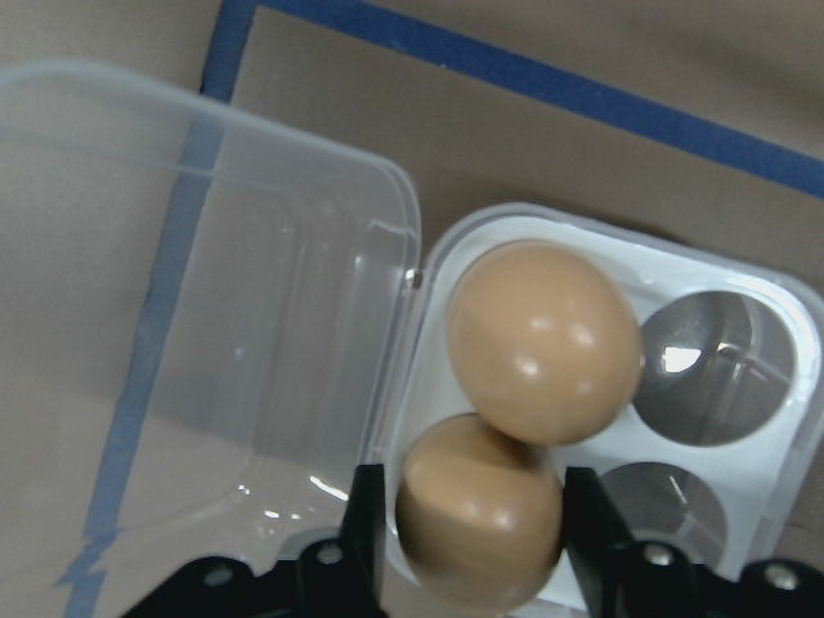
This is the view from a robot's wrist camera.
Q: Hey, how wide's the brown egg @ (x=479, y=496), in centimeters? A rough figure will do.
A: About 4 cm.
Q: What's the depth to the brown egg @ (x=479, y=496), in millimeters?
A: Maybe 130 mm.
